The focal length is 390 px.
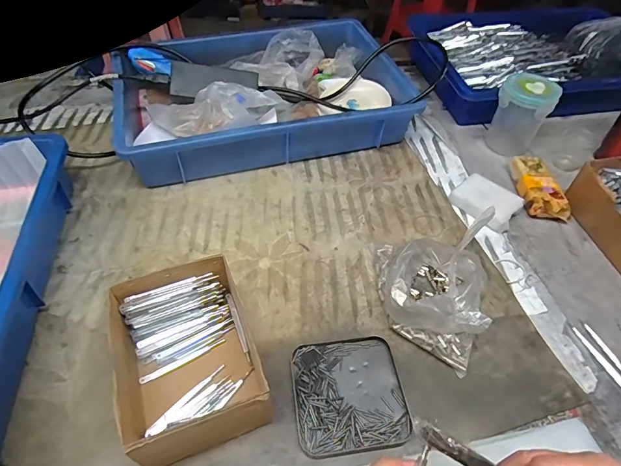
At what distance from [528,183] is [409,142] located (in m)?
0.186

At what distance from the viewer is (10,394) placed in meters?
0.340

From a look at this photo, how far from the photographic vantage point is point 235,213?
20.46 inches

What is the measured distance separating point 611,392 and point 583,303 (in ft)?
0.333

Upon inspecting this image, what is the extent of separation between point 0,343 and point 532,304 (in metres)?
0.523

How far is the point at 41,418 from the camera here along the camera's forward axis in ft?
1.134

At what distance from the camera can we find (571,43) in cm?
70.4

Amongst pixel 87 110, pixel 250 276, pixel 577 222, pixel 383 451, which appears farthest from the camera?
pixel 87 110

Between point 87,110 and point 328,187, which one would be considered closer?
point 328,187

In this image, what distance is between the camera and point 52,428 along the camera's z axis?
0.340 meters

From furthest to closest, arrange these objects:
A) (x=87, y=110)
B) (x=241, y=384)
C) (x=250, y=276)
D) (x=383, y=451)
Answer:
(x=87, y=110)
(x=250, y=276)
(x=241, y=384)
(x=383, y=451)

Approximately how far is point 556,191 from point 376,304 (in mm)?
304

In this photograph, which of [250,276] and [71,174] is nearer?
[250,276]

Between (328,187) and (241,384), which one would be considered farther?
(328,187)

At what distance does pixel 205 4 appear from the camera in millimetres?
1975

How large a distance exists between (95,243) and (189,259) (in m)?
0.116

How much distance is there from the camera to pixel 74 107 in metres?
0.638

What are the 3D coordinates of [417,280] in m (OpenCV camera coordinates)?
(0.127, 0.056, 0.463)

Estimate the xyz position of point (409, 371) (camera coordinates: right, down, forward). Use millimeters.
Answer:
(97, 136, 383)

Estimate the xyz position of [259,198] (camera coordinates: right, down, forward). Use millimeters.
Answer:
(-71, -47, 538)

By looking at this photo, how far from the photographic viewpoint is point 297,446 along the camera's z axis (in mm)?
338

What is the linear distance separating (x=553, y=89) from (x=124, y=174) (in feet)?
2.041

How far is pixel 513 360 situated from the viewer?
39.8cm
